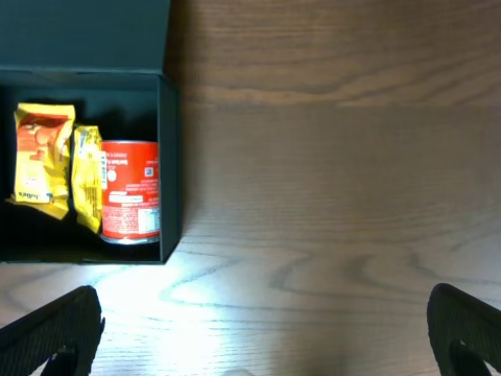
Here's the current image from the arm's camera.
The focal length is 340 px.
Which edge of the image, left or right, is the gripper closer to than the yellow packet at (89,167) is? right
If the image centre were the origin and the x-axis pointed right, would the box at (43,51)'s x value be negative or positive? negative
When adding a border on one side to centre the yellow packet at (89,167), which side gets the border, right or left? left
